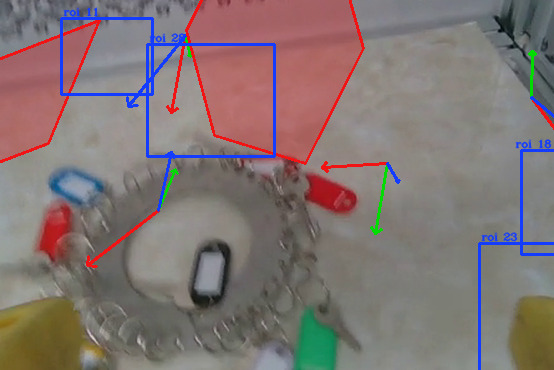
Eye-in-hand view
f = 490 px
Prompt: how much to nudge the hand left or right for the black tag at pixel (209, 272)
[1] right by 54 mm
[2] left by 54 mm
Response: [2]

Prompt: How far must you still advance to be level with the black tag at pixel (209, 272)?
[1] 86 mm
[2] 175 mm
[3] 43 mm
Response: [2]

